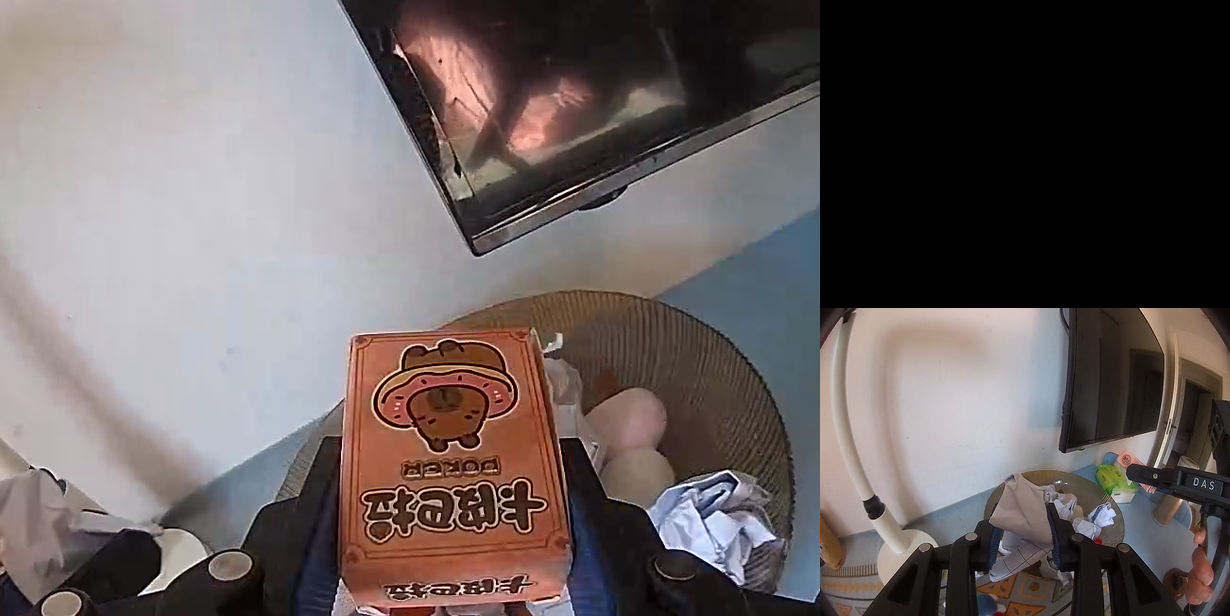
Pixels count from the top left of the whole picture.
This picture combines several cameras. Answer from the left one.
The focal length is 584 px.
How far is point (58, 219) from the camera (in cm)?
30.2
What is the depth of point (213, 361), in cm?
37.4
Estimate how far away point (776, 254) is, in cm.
38.3
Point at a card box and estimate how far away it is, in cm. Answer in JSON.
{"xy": [453, 467], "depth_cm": 9.7}
